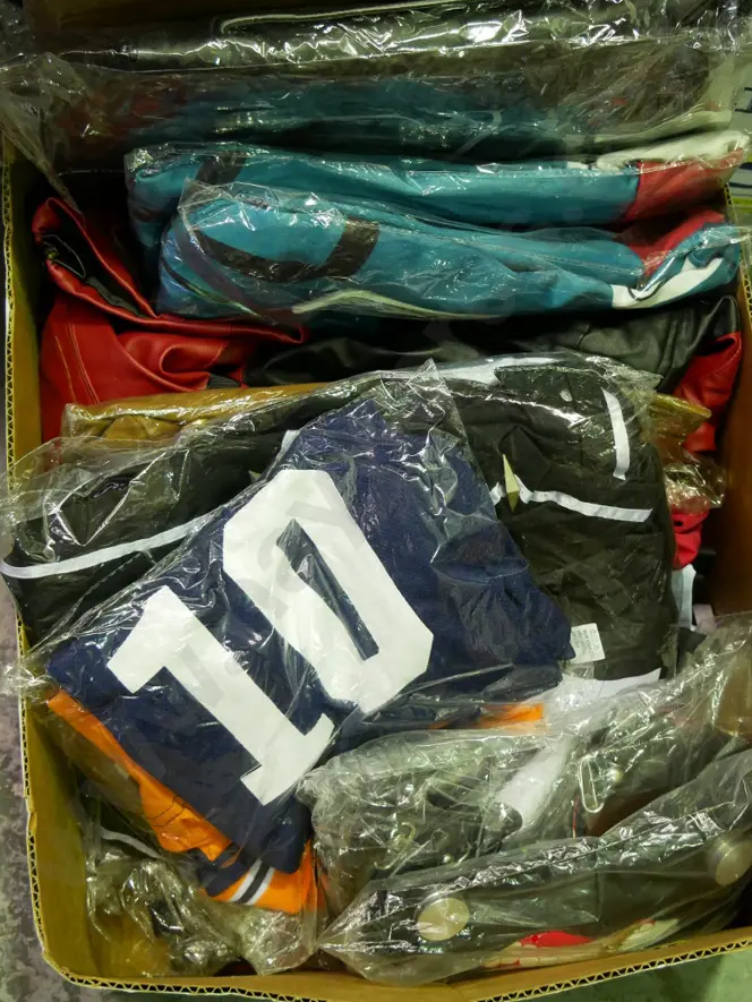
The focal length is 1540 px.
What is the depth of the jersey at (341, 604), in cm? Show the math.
Endpoints: (123, 752), (484, 478)
Real size: about 24.1 cm
Size in the image = sqrt((484 - 123)^2 + (752 - 478)^2) = 453 px
Depth = focal length * real size / size in the image = 1540 * 24.1 / 453 = 81.9 cm
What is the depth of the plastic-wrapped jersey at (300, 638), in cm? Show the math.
Endpoints: (62, 719), (451, 394)
Real size: about 27.0 cm
Size in the image = sqrt((451 - 62)^2 + (719 - 394)^2) = 507 px
Depth = focal length * real size / size in the image = 1540 * 27.0 / 507 = 82.0 cm
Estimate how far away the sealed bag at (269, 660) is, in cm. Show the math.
Endpoints: (32, 679), (443, 385)
Real size: about 26.9 cm
Size in the image = sqrt((443 - 32)^2 + (679 - 385)^2) = 505 px
Depth = focal length * real size / size in the image = 1540 * 26.9 / 505 = 82.0 cm
